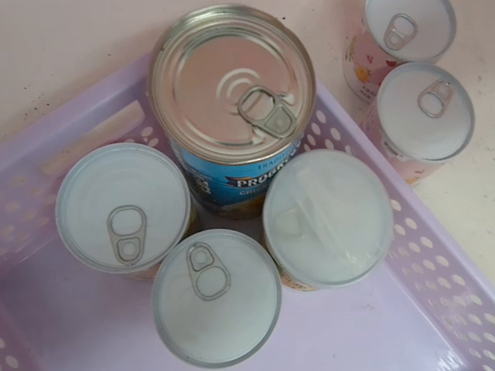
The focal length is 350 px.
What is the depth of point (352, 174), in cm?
20.2
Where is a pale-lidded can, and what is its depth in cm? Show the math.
Location: (231, 77)
Opposite edges: (148, 76), (300, 137)
Size in the image = √((300 - 148)² + (137 - 76)²) = 164 px
True size ≈ 8.2 cm
Depth = focal length × true size / size in the image = 350 × 8.2 / 164 = 17.5 cm
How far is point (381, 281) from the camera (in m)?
0.277
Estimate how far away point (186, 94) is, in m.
0.175
